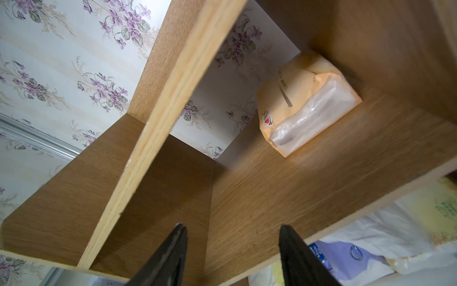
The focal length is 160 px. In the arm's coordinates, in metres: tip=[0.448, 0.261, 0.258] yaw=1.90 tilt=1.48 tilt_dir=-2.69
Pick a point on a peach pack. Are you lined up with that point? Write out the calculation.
Peach pack: at (306, 106)
Spot straight below the gripper: (314, 268)
Error right in the image ≈ 0.070 m (as if seen from straight overhead; perspective puts the point's pixel left of the landing spot)
Error up in the image ≈ 0.107 m
Image right, in the arm's axes = (cos(yaw), sin(yaw)) = (cos(1.90), sin(1.90)) = (-0.323, 0.946)
Image up, in the arm's axes = (-sin(yaw), cos(yaw)) = (-0.946, -0.323)
Move = error right * image right + error up * image up = 0.070 * (-0.323, 0.946) + 0.107 * (-0.946, -0.323) = (-0.124, 0.032) m
New position = tip + move = (0.448, 0.261) + (-0.124, 0.032) = (0.324, 0.293) m
Distance to move = sqrt((-0.124)^2 + 0.032^2) = 0.128 m
Lined up (within 0.02 m)? 0.128 >= 0.02, so no
